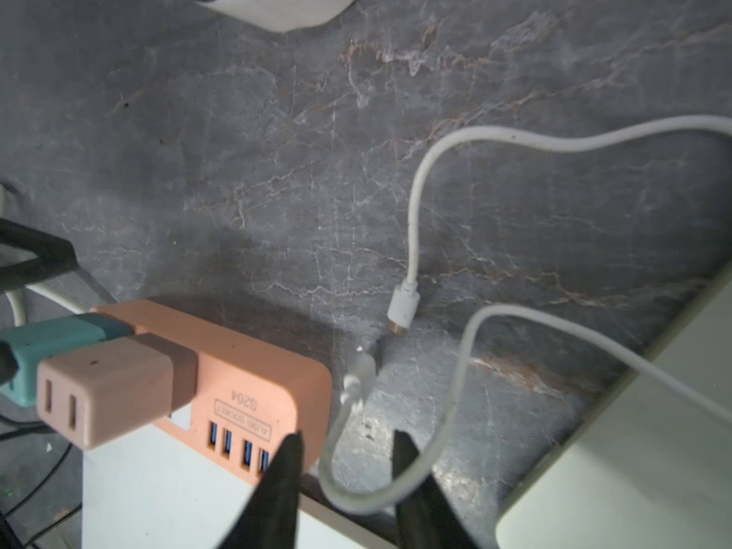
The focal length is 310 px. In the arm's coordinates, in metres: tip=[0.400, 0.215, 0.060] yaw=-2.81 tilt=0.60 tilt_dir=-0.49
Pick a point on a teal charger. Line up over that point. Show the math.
Teal charger: at (36, 341)
Going straight down, the gripper lands at: (396, 386)
Gap right in the picture ~ -0.146 m
Gap up in the picture ~ 0.018 m
Picture right, in the arm's axes = (cos(yaw), sin(yaw)) = (cos(-2.81), sin(-2.81)) = (-0.946, -0.326)
Picture up, in the arm's axes = (-sin(yaw), cos(yaw)) = (0.326, -0.946)
Move = gap right * picture right + gap up * picture up = -0.146 * (-0.946, -0.326) + 0.018 * (0.326, -0.946) = (0.144, 0.031) m
Goal = tip + move = (0.400, 0.215) + (0.144, 0.031) = (0.544, 0.246) m
Length of the move = sqrt(0.144**2 + 0.031**2) = 0.147 m
Already lined up (within 0.02 m)? 0.147 >= 0.02, so no
